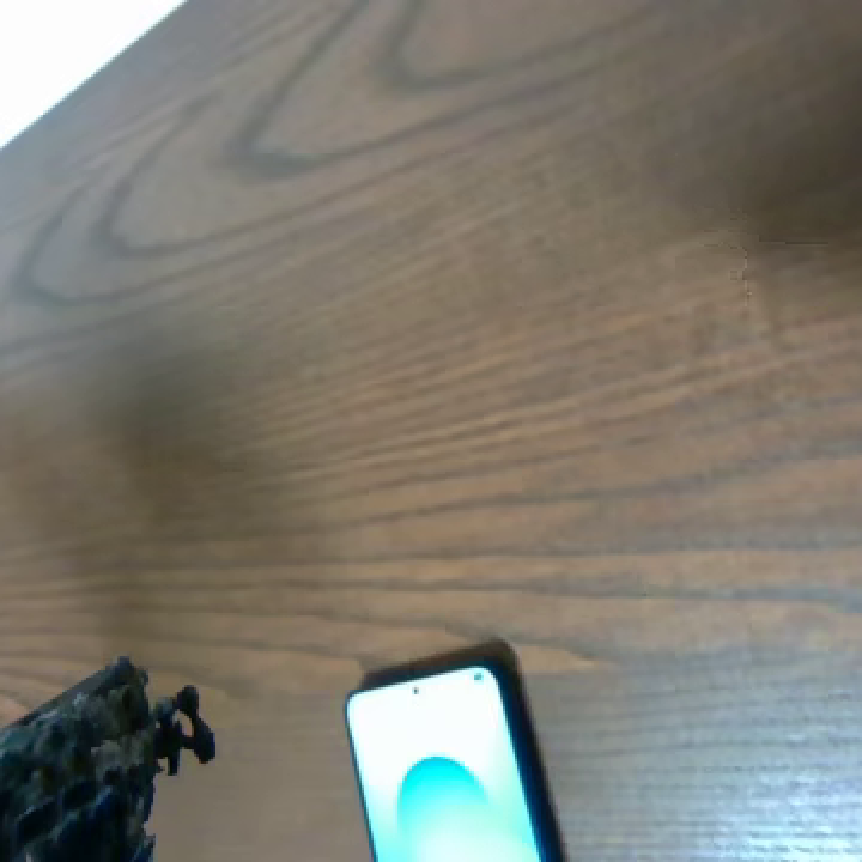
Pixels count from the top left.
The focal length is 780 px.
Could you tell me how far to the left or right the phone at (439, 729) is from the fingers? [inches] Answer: 1 in to the left.
